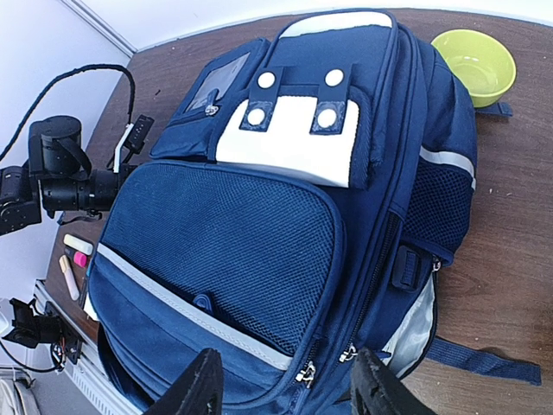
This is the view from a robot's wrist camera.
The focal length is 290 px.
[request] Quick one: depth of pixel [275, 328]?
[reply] 15.6 cm
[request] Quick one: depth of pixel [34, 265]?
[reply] 58.2 cm
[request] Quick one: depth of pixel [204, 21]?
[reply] 58.0 cm
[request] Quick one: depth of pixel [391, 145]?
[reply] 18.5 cm
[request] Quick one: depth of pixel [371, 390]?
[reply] 6.9 cm
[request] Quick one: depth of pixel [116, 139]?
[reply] 58.9 cm
